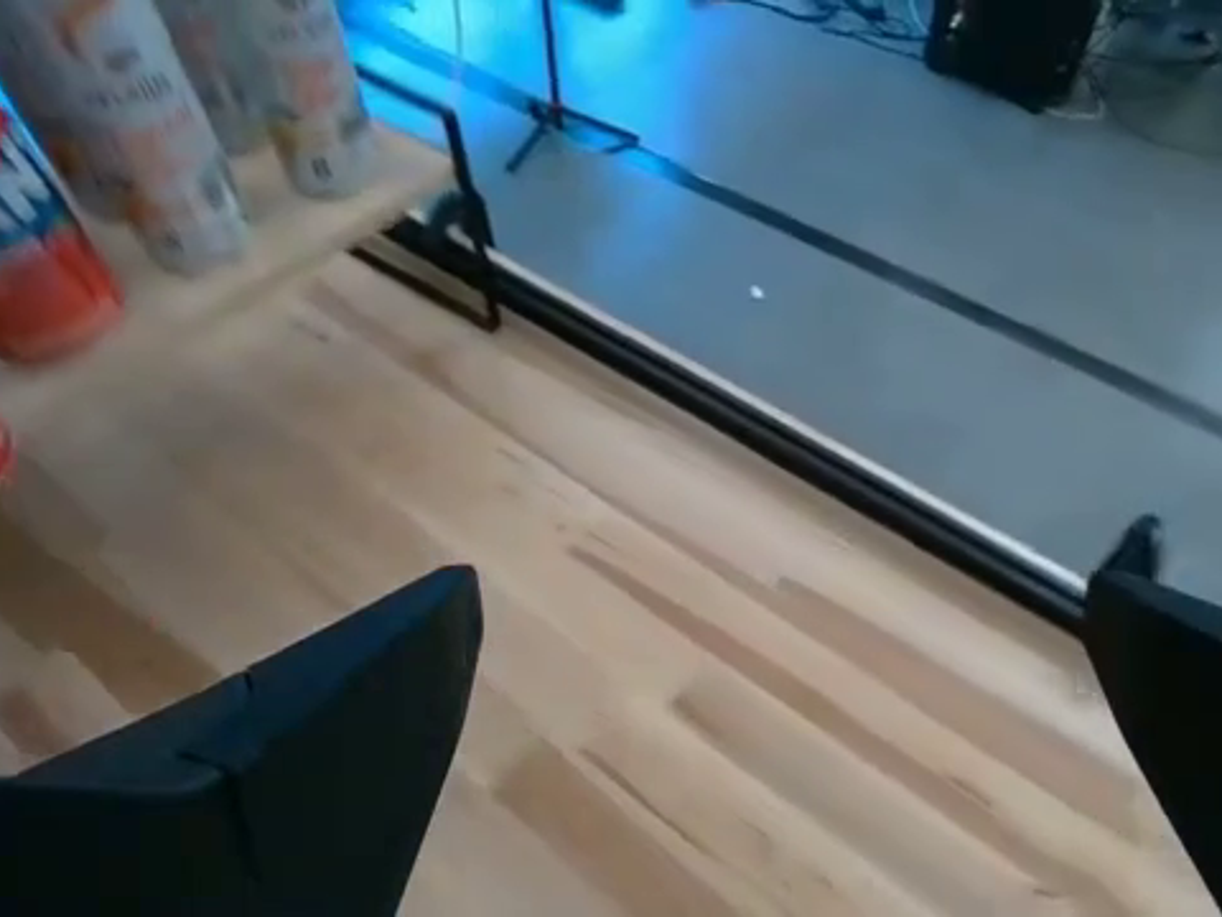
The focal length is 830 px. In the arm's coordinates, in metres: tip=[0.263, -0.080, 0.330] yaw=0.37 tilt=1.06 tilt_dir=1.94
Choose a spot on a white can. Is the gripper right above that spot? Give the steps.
White can: at (154, 149)
Where the gripper would land: below the picture
Error right in the picture ≈ -0.292 m
Error up in the picture ≈ 0.316 m
Picture right, in the arm's axes = (cos(yaw), sin(yaw)) = (cos(0.37), sin(0.37)) = (0.932, 0.362)
Picture up, in the arm's axes = (-sin(yaw), cos(yaw)) = (-0.362, 0.932)
Move = error right × picture right + error up × picture up = -0.292 × (0.932, 0.362) + 0.316 × (-0.362, 0.932) = (-0.387, 0.189) m
Goal = tip + move = (0.263, -0.080) + (-0.387, 0.189) = (-0.124, 0.109) m
Distance to move = √((-0.387)² + 0.189²) = 0.431 m
Lined up (within 0.02 m)? 0.431 ≥ 0.02, so no
